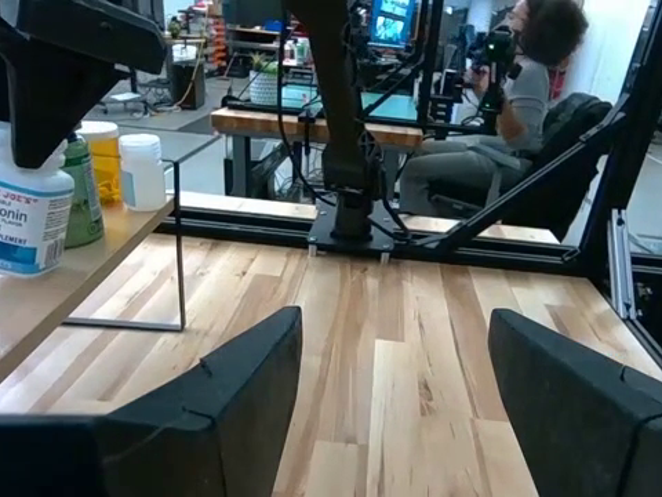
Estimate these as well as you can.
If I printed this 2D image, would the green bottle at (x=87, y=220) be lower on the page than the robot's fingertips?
no
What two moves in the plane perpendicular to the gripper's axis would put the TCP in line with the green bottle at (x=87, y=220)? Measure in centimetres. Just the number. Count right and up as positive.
[-20.7, -3.1]
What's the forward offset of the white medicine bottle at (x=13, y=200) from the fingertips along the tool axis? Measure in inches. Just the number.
5.7
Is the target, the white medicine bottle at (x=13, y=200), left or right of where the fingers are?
left
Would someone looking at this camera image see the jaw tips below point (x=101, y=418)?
no
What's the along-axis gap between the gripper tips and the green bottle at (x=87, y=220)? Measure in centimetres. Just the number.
20.6
